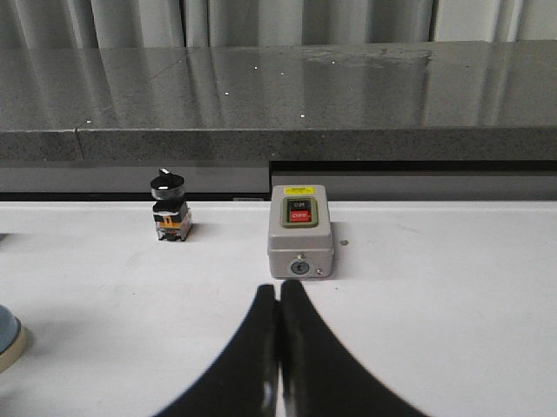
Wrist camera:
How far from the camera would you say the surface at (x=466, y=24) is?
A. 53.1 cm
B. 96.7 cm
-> B
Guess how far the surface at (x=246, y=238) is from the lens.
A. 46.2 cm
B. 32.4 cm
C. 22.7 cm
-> A
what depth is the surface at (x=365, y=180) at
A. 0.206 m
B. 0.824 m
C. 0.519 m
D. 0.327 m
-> C
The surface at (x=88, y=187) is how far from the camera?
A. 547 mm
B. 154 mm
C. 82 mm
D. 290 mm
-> A
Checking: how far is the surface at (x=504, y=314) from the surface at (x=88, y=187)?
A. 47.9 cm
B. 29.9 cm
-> A
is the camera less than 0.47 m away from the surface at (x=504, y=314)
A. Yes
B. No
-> A
